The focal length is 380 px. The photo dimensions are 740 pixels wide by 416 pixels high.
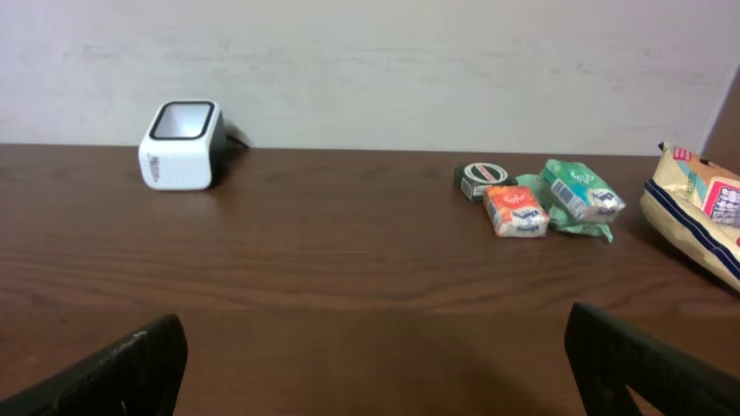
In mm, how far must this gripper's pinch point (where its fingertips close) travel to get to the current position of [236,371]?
218

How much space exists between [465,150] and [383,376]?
17.48 inches

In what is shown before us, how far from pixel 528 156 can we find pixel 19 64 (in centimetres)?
80.2

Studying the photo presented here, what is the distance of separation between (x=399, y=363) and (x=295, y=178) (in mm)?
323

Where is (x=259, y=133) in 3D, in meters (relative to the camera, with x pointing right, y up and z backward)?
(-0.175, 0.119, -0.612)

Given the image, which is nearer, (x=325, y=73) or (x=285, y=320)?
(x=285, y=320)

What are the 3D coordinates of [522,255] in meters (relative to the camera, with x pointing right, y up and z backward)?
(0.162, -0.052, -0.390)

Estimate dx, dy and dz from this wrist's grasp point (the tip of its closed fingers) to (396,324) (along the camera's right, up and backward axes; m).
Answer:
(0.025, -0.063, -0.216)

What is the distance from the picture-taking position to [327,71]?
0.563 m

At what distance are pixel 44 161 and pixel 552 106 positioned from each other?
79.1 centimetres

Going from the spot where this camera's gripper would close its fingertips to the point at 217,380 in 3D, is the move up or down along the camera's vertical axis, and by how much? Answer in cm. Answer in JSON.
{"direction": "down", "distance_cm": 8.9}

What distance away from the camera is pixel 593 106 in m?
0.590

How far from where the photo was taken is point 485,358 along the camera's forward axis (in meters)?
0.283

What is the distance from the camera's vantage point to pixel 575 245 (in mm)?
408

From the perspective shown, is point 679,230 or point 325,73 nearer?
point 679,230

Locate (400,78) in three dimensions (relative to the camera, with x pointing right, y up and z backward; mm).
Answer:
(52, 194, -567)

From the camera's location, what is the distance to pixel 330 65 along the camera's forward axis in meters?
0.558

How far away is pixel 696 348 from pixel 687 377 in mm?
324

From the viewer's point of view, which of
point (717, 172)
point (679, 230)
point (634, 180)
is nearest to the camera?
point (679, 230)

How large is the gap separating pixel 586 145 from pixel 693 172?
237 millimetres

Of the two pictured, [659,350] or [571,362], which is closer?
[659,350]

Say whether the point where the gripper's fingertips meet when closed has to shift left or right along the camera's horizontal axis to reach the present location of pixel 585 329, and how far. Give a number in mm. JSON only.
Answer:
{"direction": "right", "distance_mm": 51}

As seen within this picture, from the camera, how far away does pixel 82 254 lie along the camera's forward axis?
0.382 m

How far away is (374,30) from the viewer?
1.751 ft

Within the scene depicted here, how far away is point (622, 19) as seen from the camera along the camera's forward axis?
528mm

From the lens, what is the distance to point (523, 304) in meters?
0.332

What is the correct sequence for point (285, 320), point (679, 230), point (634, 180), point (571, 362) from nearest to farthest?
point (571, 362), point (285, 320), point (679, 230), point (634, 180)
